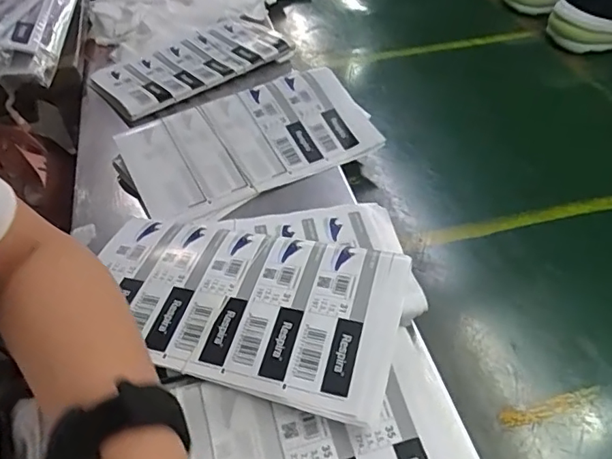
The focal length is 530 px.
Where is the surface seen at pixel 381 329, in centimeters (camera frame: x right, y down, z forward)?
(5.4, 7.1, 37.6)

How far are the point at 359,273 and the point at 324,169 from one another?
172 mm

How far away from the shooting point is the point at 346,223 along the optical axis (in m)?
0.476

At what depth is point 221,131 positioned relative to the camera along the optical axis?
1.801 ft

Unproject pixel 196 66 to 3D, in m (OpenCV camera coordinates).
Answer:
(-0.140, -0.208, 0.676)

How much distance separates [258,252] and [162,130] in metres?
0.200

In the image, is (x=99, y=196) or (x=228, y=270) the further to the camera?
(x=99, y=196)

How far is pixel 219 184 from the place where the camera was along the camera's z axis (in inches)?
20.23

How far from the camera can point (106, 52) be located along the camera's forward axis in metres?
0.738

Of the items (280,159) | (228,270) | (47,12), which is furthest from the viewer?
(47,12)

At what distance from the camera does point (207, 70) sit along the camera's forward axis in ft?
2.177

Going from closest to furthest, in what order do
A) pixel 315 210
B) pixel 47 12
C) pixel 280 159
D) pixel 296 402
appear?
pixel 296 402 < pixel 315 210 < pixel 280 159 < pixel 47 12

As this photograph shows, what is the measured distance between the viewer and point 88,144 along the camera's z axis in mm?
690

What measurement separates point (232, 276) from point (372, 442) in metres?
0.157

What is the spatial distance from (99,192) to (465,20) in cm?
75.7

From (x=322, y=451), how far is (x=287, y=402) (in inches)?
1.47

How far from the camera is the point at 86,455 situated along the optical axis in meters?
0.217

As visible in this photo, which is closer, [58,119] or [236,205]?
[236,205]

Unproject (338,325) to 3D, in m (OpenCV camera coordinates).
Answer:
(0.023, 0.068, 0.375)

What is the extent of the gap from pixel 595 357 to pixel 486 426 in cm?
11.3

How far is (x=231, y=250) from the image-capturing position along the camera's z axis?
1.413ft

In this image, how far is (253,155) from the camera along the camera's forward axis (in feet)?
1.757

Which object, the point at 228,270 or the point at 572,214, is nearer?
the point at 228,270
